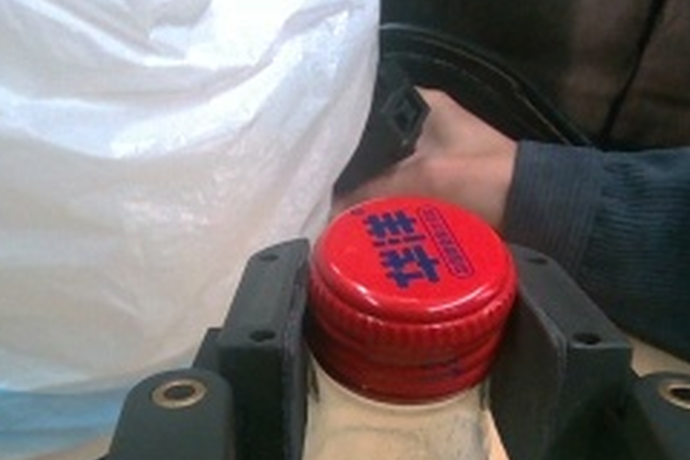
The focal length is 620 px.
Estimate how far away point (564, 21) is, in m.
1.113
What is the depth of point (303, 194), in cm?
19.8
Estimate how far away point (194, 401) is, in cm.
7.2
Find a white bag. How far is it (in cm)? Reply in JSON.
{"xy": [50, 110], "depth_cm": 12.1}
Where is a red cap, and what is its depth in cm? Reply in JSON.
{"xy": [412, 274], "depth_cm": 8.8}
